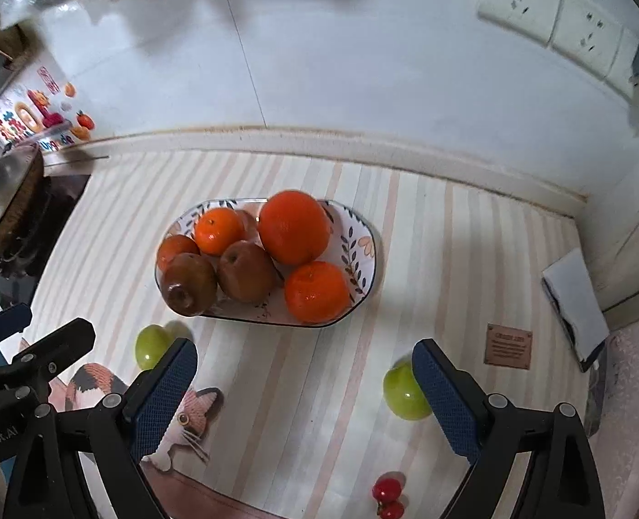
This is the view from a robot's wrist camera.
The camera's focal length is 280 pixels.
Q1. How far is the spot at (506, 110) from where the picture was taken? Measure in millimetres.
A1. I'd estimate 254 millimetres.

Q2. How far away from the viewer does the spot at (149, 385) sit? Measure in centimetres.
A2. About 7.4 centimetres.

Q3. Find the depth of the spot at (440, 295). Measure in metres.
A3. Estimated at 0.311 metres.

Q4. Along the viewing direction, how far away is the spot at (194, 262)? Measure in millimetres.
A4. 268 millimetres from the camera.

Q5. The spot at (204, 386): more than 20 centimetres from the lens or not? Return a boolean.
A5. True

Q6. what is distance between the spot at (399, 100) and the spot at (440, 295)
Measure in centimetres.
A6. About 24.2 centimetres apart.

